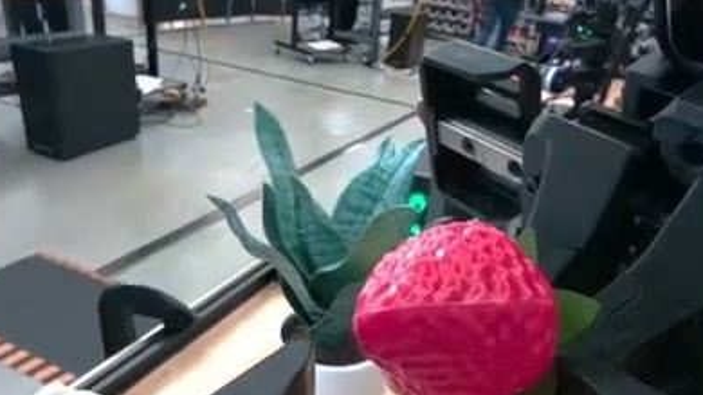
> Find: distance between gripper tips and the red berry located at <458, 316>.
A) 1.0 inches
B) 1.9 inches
A
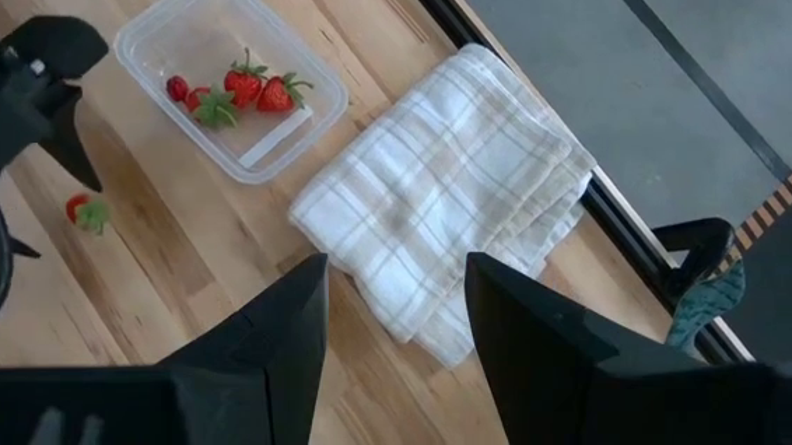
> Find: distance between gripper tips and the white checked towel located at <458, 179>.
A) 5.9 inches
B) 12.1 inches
B
